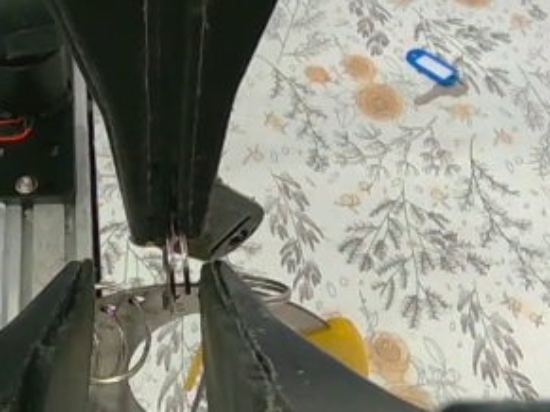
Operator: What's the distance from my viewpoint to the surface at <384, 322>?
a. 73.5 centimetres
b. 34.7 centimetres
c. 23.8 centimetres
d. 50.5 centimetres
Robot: d. 50.5 centimetres
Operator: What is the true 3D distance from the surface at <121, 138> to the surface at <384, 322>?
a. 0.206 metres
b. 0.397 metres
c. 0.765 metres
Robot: b. 0.397 metres
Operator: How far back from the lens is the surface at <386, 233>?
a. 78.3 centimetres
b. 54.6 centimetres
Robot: b. 54.6 centimetres
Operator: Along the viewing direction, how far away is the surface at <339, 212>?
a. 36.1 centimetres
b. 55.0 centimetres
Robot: b. 55.0 centimetres
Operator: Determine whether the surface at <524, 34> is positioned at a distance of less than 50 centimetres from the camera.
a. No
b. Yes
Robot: a. No
